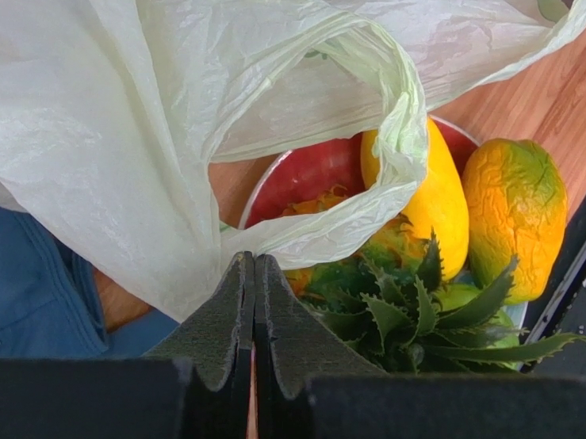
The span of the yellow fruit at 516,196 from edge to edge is 6 centimeters.
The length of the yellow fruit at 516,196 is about 10 centimeters.
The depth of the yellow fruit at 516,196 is 30 centimeters.
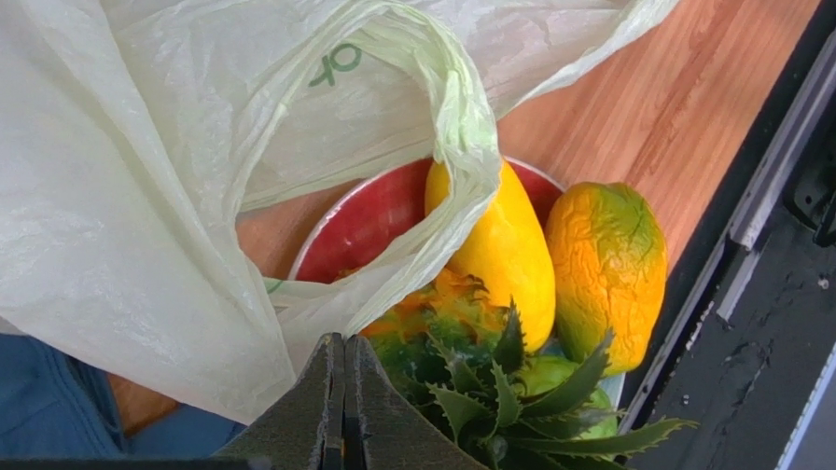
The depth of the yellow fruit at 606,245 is 30 centimeters.
